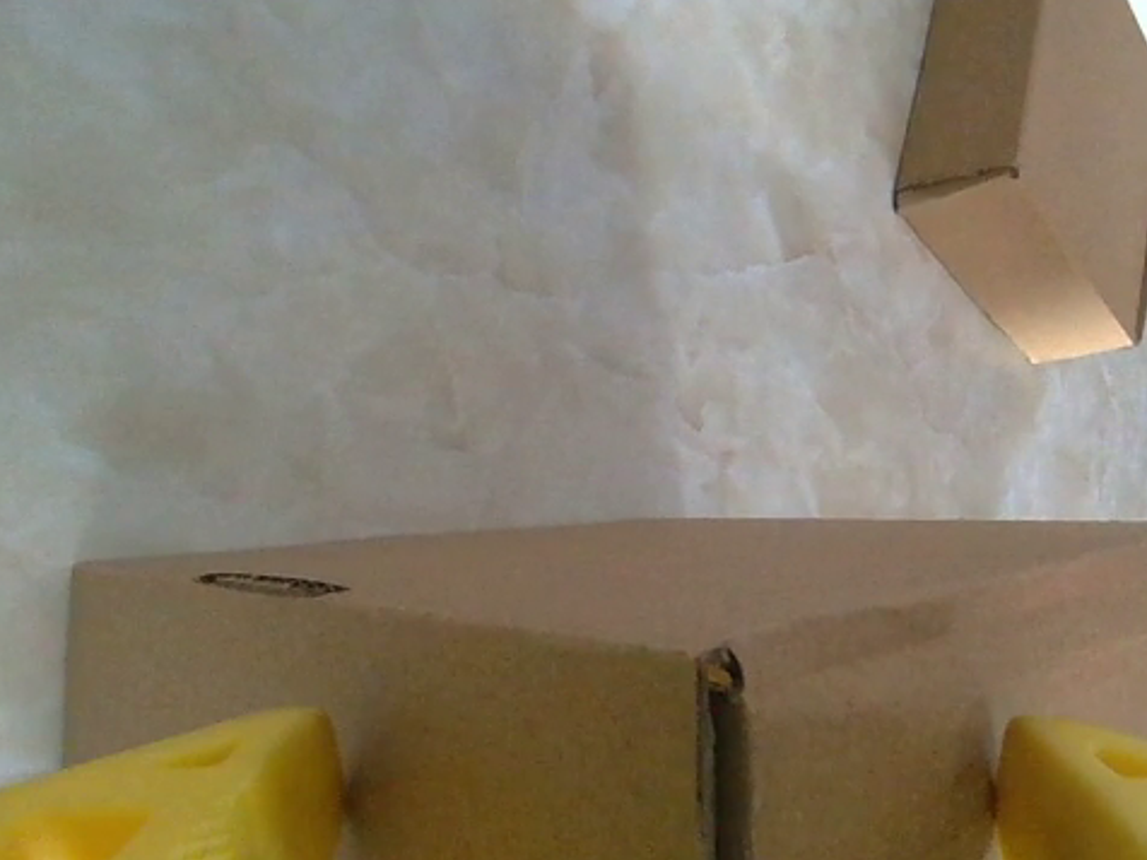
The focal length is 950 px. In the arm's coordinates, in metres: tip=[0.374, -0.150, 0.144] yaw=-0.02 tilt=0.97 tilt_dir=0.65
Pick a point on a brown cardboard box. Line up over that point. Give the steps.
Brown cardboard box: at (1030, 160)
Going straight down, the gripper lands at: (666, 761)
Offset right in the picture ≈ 0.282 m
Offset up in the picture ≈ 0.153 m
Picture right, in the arm's axes = (cos(yaw), sin(yaw)) = (cos(-0.02), sin(-0.02)) = (1.000, -0.020)
Picture up, in the arm's axes = (-sin(yaw), cos(yaw)) = (0.020, 1.000)
Move = offset right × picture right + offset up × picture up = 0.282 × (1.000, -0.020) + 0.153 × (0.020, 1.000) = (0.285, 0.147) m
New position = tip + move = (0.374, -0.150) + (0.285, 0.147) = (0.659, -0.003) m
Distance to move = √(0.285² + 0.147²) = 0.321 m
Lined up before moving (within 0.02 m)? 0.321 ≥ 0.02, so no
